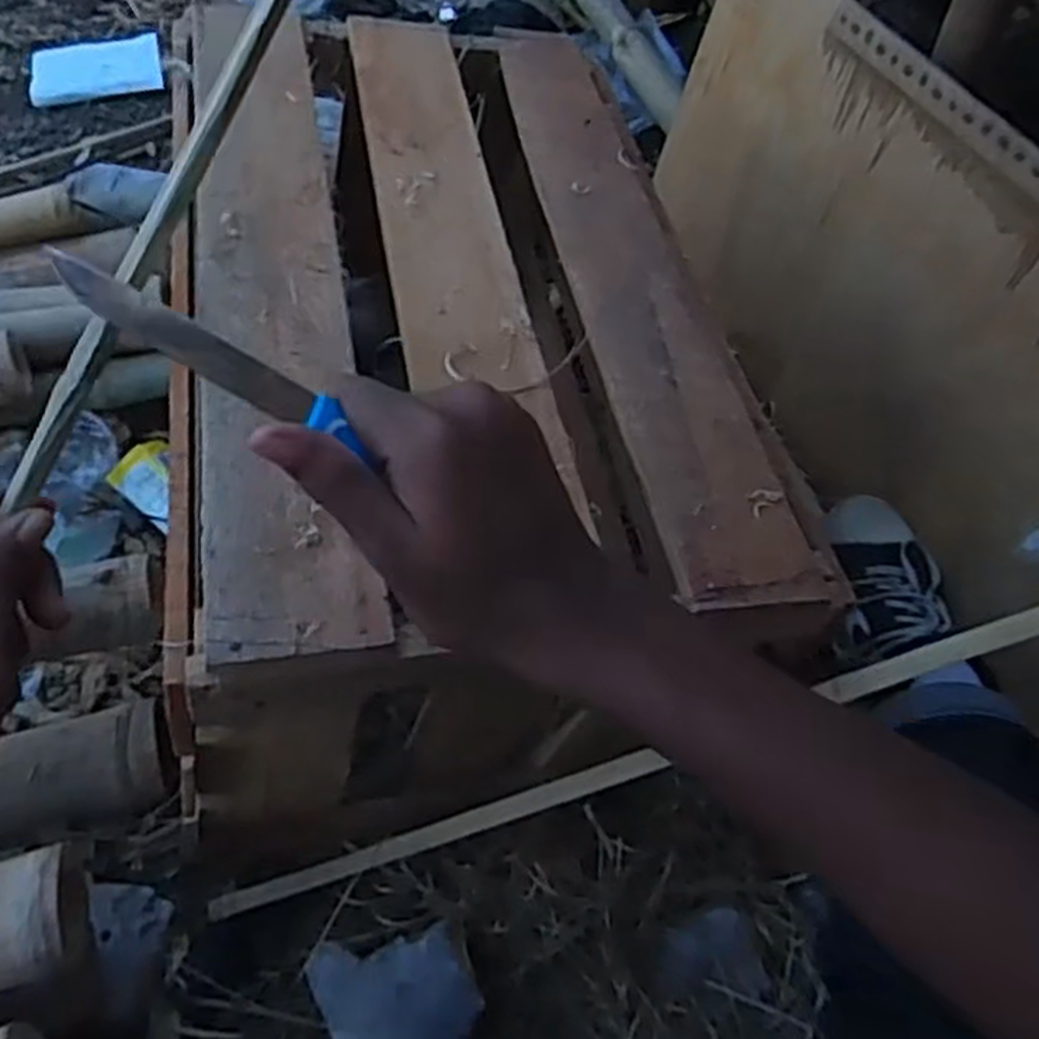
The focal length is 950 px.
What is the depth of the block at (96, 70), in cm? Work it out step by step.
Edge pixels: (29, 81), (162, 61)
Real span ~ 19.5 cm
Span in pixels = sqrt((162 - 29)**2 + (81 - 61)**2) = 134 px
Distance from the camera = focal length * real span / span in pixels = 950 * 19.5 / 134 = 138.2 cm
